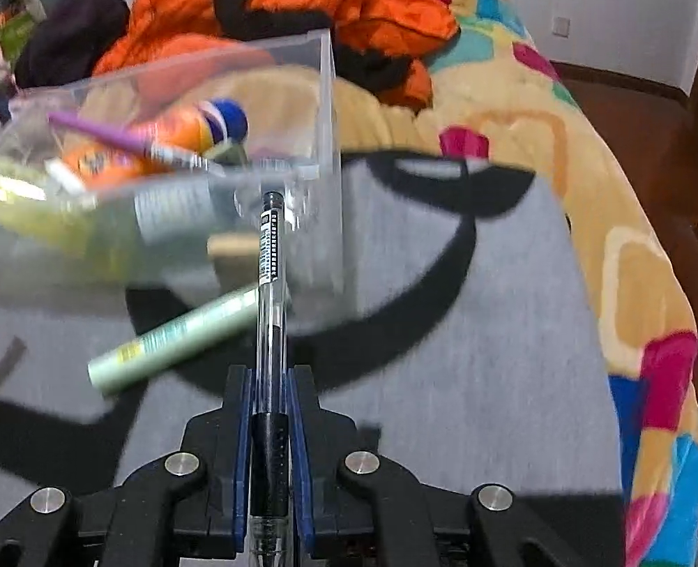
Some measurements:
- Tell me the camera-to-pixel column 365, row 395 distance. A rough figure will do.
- 0.18 meters
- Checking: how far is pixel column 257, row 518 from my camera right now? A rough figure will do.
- 0.10 meters
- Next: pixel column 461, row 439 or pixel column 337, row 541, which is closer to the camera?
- Pixel column 337, row 541
